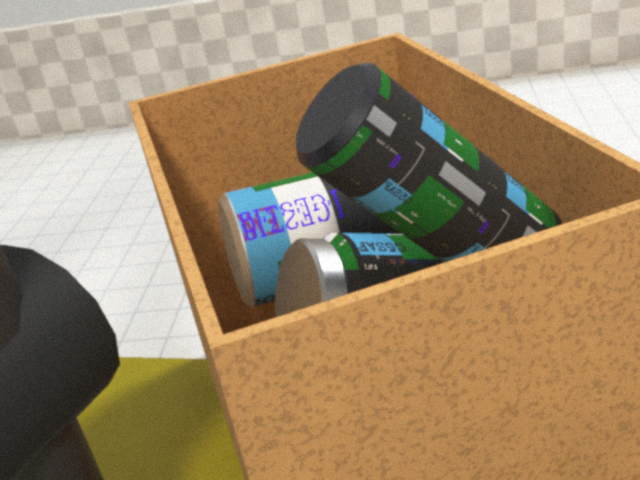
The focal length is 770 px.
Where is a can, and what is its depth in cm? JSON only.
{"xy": [413, 167], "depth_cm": 32.3}
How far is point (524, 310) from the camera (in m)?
0.308
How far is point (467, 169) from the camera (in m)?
0.337
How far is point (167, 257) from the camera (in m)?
0.784
